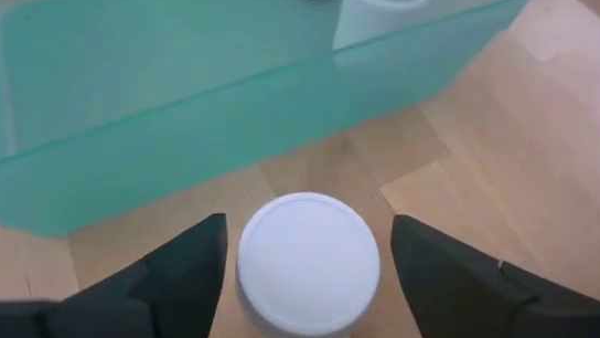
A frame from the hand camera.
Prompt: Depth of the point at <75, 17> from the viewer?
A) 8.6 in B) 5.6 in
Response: A) 8.6 in

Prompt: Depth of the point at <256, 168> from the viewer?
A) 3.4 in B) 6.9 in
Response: B) 6.9 in

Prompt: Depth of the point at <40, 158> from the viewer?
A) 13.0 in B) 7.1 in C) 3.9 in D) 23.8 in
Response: C) 3.9 in

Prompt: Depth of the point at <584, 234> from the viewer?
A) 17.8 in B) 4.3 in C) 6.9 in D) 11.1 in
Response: C) 6.9 in

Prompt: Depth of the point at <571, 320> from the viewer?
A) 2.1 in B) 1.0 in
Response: A) 2.1 in

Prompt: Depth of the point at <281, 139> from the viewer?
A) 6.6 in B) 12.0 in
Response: A) 6.6 in

